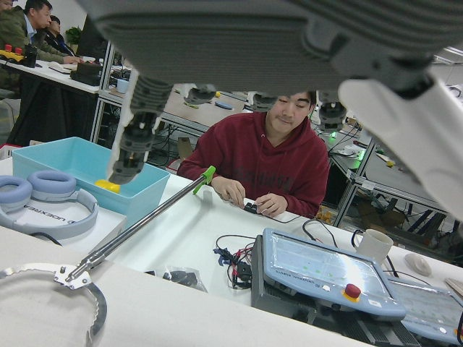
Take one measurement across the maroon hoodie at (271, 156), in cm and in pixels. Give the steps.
Actual span ≈ 54.9 cm
Opposite edges: (203, 134), (327, 174)
Apparent span = √((327 - 203)² + (174 - 134)²) = 130 px
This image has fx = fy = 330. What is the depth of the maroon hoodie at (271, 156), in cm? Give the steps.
Distance = focal length · actual span / apparent span = 330 · 54.9 / 130 = 139.4 cm
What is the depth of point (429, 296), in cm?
90.3
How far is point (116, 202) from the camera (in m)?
0.74
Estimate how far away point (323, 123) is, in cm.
18.6
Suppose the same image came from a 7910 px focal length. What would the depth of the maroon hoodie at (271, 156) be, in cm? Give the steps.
Distance = focal length · actual span / apparent span = 7910 · 54.9 / 130 = 3340.5 cm
